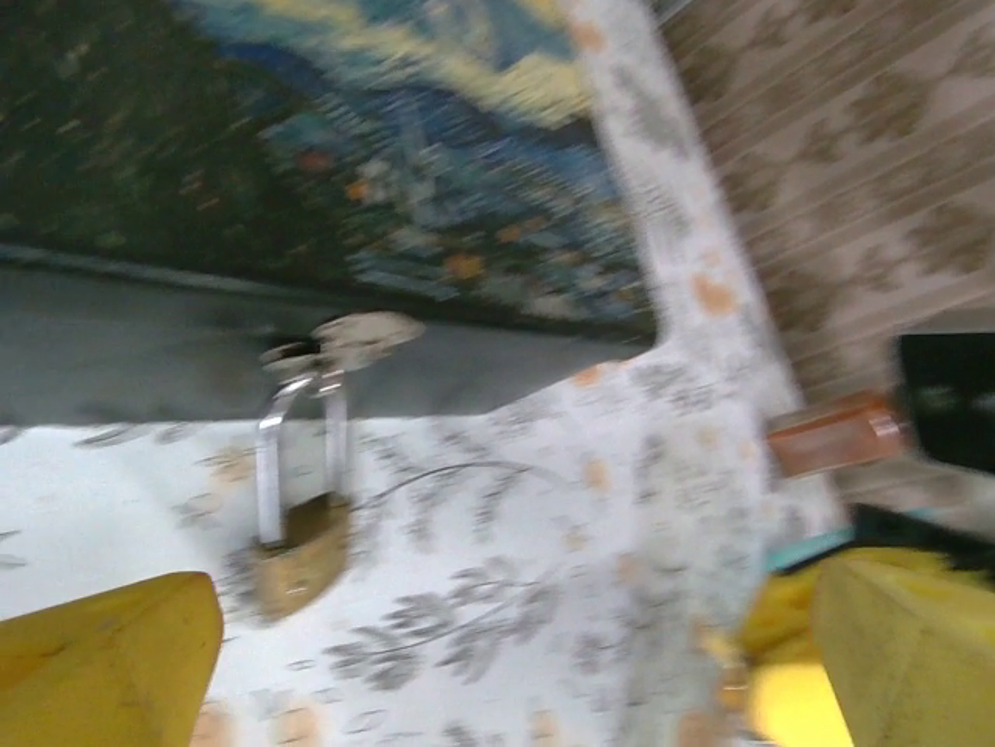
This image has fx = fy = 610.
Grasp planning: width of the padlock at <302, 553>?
1.0 inches
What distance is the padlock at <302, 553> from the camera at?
6.1 inches
